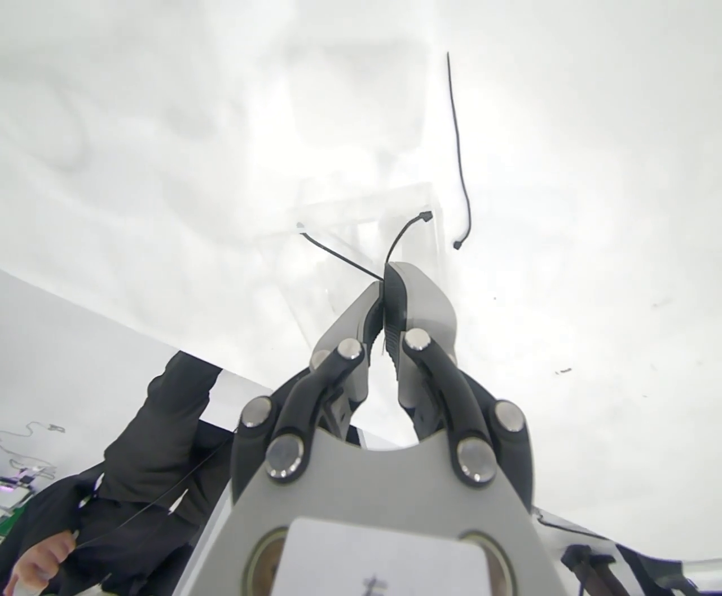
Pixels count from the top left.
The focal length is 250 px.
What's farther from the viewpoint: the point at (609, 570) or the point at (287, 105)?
the point at (609, 570)

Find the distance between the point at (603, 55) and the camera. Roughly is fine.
~11 cm

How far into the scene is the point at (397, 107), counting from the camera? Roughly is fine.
~12 cm

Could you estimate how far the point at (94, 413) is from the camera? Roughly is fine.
~172 cm

